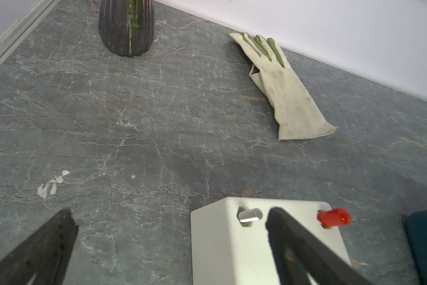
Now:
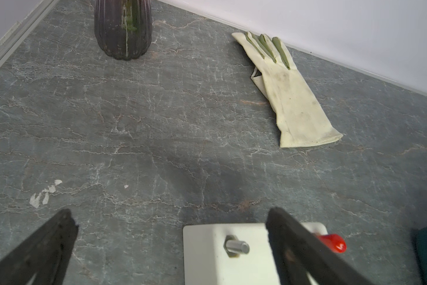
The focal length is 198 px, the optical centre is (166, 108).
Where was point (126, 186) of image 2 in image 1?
[133, 176]
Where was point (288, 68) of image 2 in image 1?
[283, 66]
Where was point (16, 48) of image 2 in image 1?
[20, 43]
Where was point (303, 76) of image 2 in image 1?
[297, 74]
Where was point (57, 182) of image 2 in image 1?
[64, 172]
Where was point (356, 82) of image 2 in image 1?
[345, 80]
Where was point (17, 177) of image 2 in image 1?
[23, 168]
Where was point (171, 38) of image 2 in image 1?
[171, 37]
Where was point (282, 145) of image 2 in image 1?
[281, 138]
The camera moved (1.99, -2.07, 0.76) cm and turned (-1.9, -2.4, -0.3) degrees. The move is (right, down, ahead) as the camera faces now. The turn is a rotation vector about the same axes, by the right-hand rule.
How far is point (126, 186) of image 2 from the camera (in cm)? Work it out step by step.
Match in image 1: (133, 176)
Lens distortion: small, but non-square pixels can throw off triangulation
Estimated depth ≈ 26.7 cm
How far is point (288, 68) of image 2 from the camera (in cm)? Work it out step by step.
Match in image 1: (283, 66)
Lens distortion: small
Without the rotation = (283, 66) rotated by (1.9, 2.4, 0.3) degrees = (296, 59)
Shift in y = 59 - 68 = -9 px, too small to triangulate
Estimated depth ≈ 41.9 cm
